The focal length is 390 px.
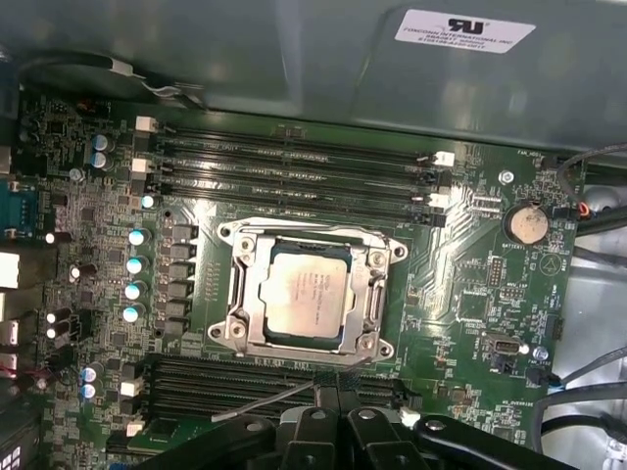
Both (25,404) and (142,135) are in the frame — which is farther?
(25,404)

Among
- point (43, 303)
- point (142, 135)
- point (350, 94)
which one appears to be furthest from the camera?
point (43, 303)

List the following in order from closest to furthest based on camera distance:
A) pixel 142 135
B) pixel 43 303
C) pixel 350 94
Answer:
pixel 350 94 → pixel 142 135 → pixel 43 303

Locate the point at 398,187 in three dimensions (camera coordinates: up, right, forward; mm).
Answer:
(28, 45, 207)

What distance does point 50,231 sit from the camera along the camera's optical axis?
210 millimetres

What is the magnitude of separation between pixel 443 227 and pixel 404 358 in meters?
0.077

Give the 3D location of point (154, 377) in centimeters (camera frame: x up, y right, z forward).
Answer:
(-7.5, -8.7, 21.1)

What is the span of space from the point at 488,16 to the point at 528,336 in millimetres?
188

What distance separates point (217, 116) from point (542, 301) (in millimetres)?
207

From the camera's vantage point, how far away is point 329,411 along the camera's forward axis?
4.55 inches

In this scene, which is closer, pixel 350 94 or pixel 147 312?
pixel 350 94

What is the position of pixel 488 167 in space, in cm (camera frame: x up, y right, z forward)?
(3.9, 9.5, 21.0)

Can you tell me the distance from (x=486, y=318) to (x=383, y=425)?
0.133 m

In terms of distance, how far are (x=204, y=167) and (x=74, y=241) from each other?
3.26 inches

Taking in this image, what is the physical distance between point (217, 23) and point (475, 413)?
0.232 meters

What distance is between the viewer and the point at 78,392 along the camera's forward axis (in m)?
0.219

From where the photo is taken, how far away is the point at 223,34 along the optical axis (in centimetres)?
12.1

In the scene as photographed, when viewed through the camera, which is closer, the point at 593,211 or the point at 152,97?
the point at 152,97

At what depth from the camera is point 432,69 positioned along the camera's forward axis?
12.1cm

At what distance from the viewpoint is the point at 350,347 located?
21.0 cm

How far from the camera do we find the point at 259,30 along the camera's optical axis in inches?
4.47

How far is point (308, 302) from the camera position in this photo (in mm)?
206

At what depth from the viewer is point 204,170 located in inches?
8.07
